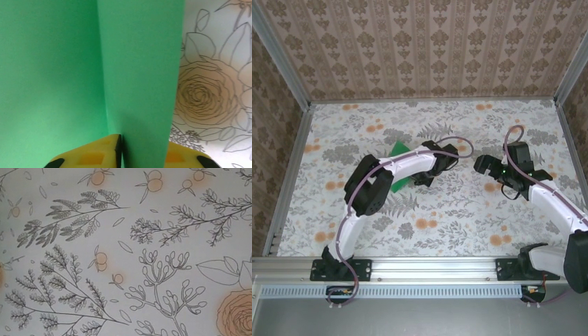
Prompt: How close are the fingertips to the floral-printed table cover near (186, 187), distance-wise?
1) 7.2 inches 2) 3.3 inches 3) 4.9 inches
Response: 3

